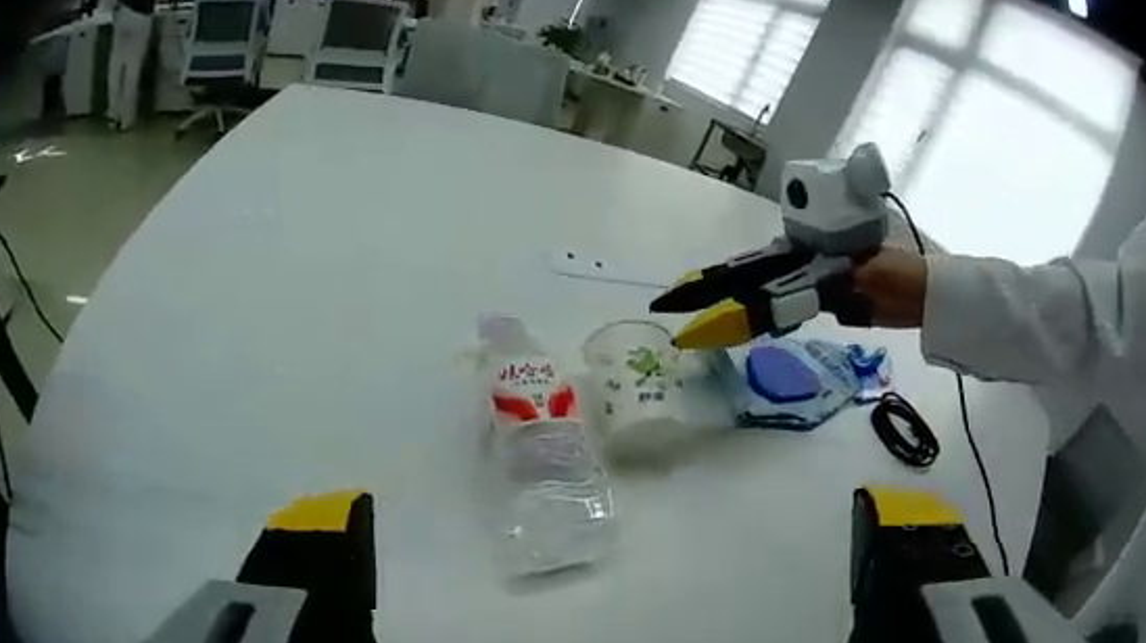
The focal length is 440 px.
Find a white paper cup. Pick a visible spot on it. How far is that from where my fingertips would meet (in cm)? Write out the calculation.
Where the fingertips would meet: at (604, 474), depth ≈ 12.4 cm
White paper cup: at (631, 355), depth ≈ 29.2 cm
Ahead = object depth − fingertip depth = 29.2 − 12.4 = 16.8 cm
Right of the fingertips ≈ 1.4 cm
Down from the fingertips ≈ -1.6 cm
Total distance = √(ahead² + right² + down²) = √(16.8² + 1.4² + (-1.6)²) = 16.9 cm
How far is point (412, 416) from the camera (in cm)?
24.7
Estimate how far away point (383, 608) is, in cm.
14.8
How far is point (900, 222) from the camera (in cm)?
219.2
